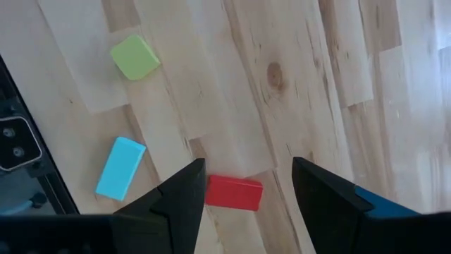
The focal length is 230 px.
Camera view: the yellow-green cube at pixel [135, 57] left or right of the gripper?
Left for the yellow-green cube at pixel [135, 57].
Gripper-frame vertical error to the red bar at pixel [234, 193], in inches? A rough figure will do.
Go 4 in down.
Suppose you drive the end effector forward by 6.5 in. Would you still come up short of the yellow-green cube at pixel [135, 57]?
Nope.
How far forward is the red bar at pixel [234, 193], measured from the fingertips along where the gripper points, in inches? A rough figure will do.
Approx. 5 in.
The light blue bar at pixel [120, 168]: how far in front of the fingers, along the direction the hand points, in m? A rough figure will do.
Still 0.11 m.
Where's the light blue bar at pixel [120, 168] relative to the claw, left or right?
Going by the photo, left.
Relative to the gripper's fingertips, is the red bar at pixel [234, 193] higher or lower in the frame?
In the frame, the red bar at pixel [234, 193] appears lower than the gripper's fingertips.
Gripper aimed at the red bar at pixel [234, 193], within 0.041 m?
Nope.
